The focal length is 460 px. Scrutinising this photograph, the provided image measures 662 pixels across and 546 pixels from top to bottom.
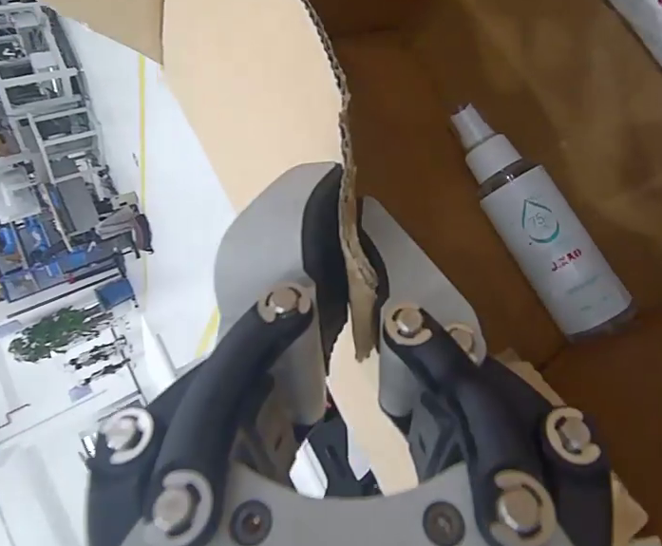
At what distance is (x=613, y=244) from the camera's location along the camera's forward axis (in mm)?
226

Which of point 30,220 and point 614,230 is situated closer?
point 614,230

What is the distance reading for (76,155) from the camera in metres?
4.880

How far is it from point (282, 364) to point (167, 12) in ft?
0.579

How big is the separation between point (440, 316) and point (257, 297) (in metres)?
0.038

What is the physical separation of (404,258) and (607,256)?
0.175m

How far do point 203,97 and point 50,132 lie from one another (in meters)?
5.506

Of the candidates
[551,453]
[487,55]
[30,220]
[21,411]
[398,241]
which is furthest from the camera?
[21,411]

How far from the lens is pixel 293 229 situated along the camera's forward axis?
0.352 feet

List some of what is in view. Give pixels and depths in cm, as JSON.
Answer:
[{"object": "small spray bottle", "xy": [545, 240], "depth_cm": 22.7}]

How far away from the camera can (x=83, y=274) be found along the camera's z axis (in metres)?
5.822

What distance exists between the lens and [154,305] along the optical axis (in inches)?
213.81

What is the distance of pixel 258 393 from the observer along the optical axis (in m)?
0.083

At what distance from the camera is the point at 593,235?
0.231 meters

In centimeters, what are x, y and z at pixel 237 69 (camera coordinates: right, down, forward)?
(-3.3, -7.1, 15.2)

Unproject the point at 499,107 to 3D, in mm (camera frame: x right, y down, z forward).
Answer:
(97, -94, 245)

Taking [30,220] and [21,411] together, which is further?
[21,411]

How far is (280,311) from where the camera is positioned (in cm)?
8.9
